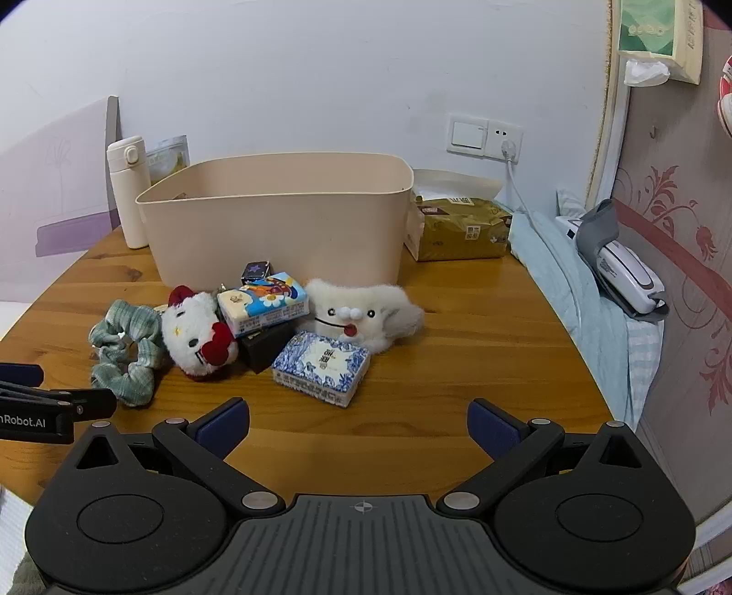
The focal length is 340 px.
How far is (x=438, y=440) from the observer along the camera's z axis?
226 millimetres

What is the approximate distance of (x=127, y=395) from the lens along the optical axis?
0.22 m

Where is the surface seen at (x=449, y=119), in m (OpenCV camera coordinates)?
(0.187, -0.431, 0.617)

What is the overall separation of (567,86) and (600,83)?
106mm

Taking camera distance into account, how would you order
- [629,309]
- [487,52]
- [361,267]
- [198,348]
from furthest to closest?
1. [487,52]
2. [629,309]
3. [361,267]
4. [198,348]

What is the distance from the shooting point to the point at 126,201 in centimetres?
40.9

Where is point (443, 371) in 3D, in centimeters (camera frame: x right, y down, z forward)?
(6.8, 4.0, 27.8)

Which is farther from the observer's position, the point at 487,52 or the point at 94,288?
the point at 487,52

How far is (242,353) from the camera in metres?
0.27

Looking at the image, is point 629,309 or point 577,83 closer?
point 629,309

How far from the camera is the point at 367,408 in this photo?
0.814ft

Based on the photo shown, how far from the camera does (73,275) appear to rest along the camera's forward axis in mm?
404

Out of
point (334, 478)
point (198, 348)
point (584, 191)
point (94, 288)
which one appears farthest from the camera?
point (584, 191)

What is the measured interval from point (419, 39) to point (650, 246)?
636mm

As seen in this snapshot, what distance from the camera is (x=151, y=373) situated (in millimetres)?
246

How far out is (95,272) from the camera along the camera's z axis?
0.41 m

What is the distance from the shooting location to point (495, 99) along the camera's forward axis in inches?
22.77

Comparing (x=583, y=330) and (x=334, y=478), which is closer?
(x=334, y=478)

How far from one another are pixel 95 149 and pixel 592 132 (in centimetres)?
119.1

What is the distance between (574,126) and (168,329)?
87.3 cm

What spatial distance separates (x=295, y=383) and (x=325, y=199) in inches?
5.90

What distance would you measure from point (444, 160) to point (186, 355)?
0.66m

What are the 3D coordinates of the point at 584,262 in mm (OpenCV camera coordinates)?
(366, -99, 469)
